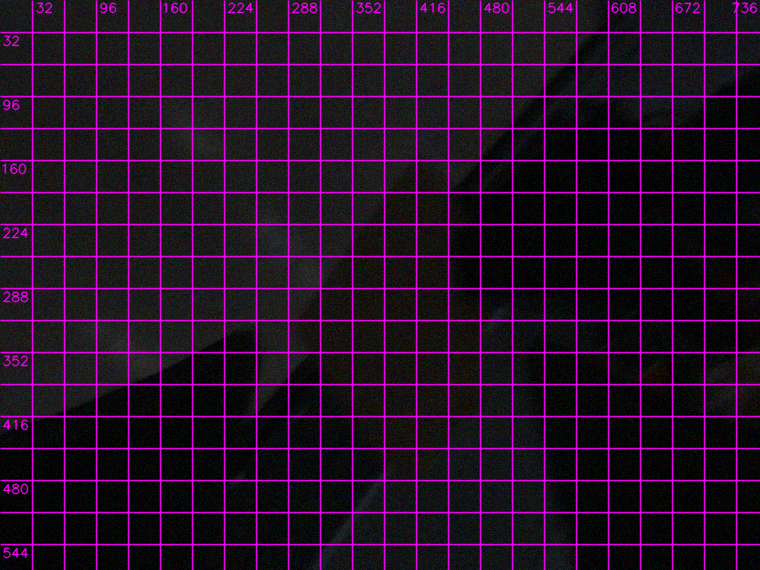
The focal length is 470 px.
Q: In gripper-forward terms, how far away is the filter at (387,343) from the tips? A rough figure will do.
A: 31 millimetres
